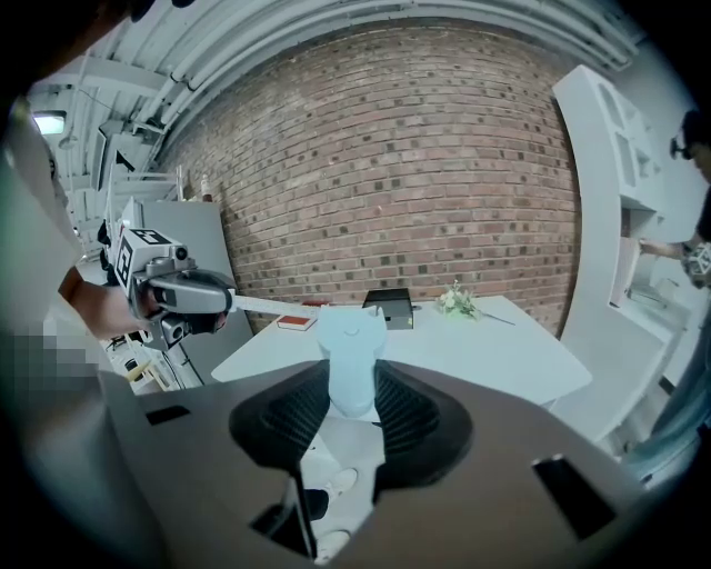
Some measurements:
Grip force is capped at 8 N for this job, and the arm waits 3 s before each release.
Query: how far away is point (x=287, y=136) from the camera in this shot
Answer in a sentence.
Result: I'd say 27.7 inches.
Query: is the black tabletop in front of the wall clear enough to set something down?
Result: The tabletop is white, not black, and it has some open space on it.
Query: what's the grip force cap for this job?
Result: The grip force is capped at 8 N.
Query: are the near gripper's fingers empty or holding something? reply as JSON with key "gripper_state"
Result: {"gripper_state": "holding something"}
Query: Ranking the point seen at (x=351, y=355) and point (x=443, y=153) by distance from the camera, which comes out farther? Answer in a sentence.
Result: I think point (x=443, y=153).
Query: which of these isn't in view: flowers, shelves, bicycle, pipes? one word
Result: Bicycle
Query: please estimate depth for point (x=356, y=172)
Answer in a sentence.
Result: I'd say 27.8 inches.
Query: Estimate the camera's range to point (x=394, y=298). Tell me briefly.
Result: Around 29.1 inches.
